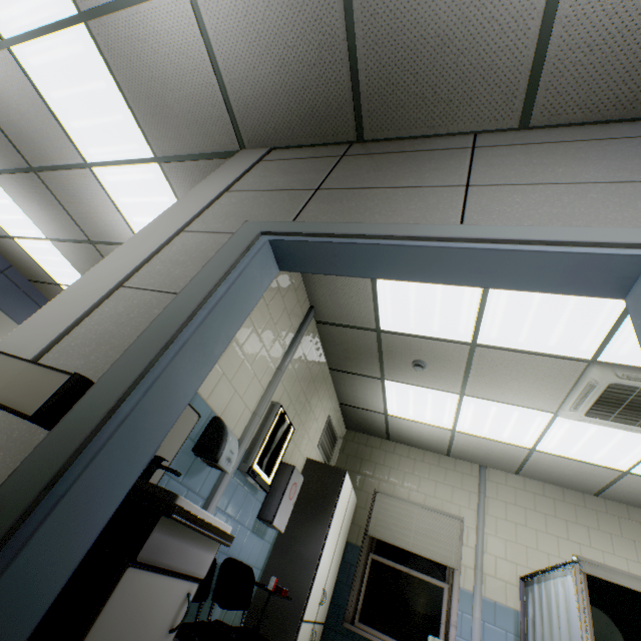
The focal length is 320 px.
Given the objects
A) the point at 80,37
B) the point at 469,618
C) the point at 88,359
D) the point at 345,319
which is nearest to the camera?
the point at 88,359

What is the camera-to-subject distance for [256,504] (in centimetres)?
324

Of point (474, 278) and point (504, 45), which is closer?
point (474, 278)

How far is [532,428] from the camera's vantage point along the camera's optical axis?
4.01 meters

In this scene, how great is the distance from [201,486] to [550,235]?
2.64 metres

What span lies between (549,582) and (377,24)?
4969 millimetres

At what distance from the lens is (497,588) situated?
166 inches

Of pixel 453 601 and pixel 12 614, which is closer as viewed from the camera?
pixel 12 614

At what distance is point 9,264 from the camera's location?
19.8ft

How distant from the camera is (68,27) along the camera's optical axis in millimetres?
2438

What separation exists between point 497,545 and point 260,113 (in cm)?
593

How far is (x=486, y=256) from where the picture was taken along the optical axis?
4.12 feet

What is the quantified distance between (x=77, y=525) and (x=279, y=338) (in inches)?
93.5

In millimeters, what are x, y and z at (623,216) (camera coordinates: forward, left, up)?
(1212, -1146, 392)

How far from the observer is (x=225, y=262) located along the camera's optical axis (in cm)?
147

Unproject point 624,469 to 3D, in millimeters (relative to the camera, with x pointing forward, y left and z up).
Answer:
(3955, -3751, -1835)

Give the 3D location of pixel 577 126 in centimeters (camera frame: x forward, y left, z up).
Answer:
(182, -146, 110)

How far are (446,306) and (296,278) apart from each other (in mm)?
1527

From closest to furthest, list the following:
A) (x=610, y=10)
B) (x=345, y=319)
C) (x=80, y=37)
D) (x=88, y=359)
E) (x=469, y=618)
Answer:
(x=88, y=359)
(x=610, y=10)
(x=80, y=37)
(x=345, y=319)
(x=469, y=618)

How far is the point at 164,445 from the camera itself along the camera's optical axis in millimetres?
2002

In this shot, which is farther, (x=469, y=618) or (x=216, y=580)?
(x=469, y=618)

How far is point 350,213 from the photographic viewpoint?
5.32 feet

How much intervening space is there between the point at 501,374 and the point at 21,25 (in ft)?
17.5
